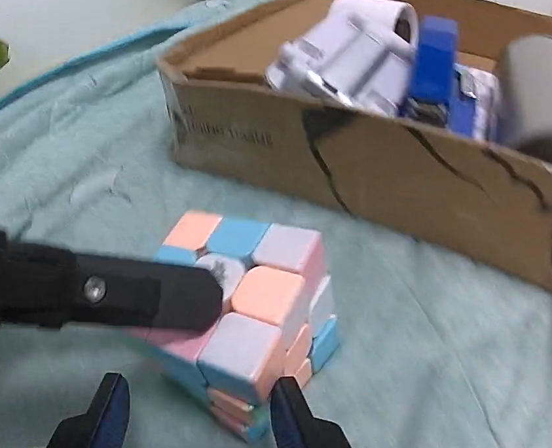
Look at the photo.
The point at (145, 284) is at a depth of 9.8 cm.
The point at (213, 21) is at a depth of 52.1 cm.
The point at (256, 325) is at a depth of 11.3 cm.
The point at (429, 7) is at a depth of 41.5 cm.
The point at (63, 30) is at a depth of 68.2 cm.
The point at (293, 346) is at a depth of 12.4 cm.
